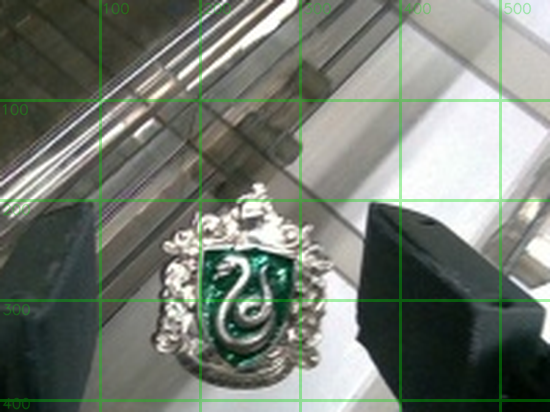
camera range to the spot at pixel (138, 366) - 0.188 m
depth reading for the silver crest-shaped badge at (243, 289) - 0.100 m
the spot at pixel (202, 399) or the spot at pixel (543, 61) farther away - the spot at pixel (543, 61)
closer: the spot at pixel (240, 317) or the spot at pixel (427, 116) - the spot at pixel (240, 317)
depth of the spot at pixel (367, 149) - 0.241 m
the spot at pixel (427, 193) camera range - 0.239 m
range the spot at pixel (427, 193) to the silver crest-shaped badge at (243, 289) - 0.153 m
